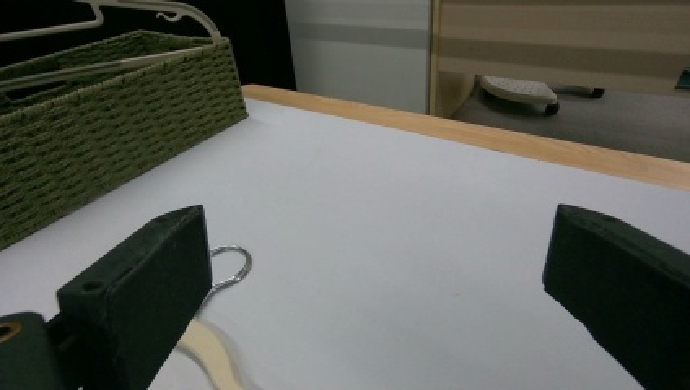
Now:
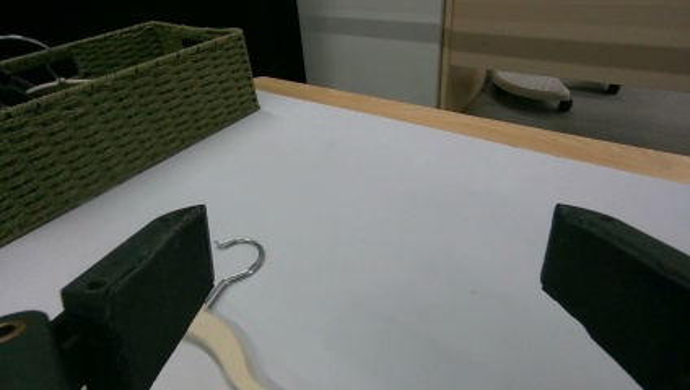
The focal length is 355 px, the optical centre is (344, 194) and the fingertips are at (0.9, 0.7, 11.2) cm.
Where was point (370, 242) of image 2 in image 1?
[357, 248]
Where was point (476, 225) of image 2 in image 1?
[461, 228]
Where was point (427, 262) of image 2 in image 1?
[414, 266]
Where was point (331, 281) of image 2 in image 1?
[318, 287]
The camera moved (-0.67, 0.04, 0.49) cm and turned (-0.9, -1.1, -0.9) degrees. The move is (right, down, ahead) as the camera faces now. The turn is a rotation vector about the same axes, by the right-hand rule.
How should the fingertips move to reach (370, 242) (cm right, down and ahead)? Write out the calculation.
In image 1: (357, 248)
Lens distortion: small
Without the rotation = (357, 248) rotated by (0.9, 1.1, 0.9) degrees = (363, 243)
Shift in x = 363 - 370 = -7 px, too small to triangulate
Estimated depth ≈ 31.4 cm
Right of the camera = (x - centre x) * depth / focal length = (370 - 344) * 31.4 / 355 = 2.3 cm
Down from the camera = (y - centre y) * depth / focal length = (242 - 194) * 31.4 / 355 = 4.2 cm
Offset = (right, down, depth) - fingertips = (2.3, 4.2, 31.4) - (0.9, 0.7, 11.2) = (1.4, 3.5, 20.2) cm
Would closing now pinch that exact spot? no
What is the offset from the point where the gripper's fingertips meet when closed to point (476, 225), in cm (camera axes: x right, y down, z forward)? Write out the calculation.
In image 1: (461, 228)
Lens distortion: small
Without the rotation = (461, 228) rotated by (0.9, 1.1, 0.9) degrees = (468, 224)
Shift in x = 468 - 476 = -8 px, too small to triangulate
Estimated depth ≈ 31.8 cm
Right of the camera = (x - centre x) * depth / focal length = (476 - 344) * 31.8 / 355 = 11.8 cm
Down from the camera = (y - centre y) * depth / focal length = (225 - 194) * 31.8 / 355 = 2.8 cm
Offset = (right, down, depth) - fingertips = (11.8, 2.8, 31.8) - (0.9, 0.7, 11.2) = (10.9, 2.1, 20.6) cm
Would closing now pinch that exact spot? no
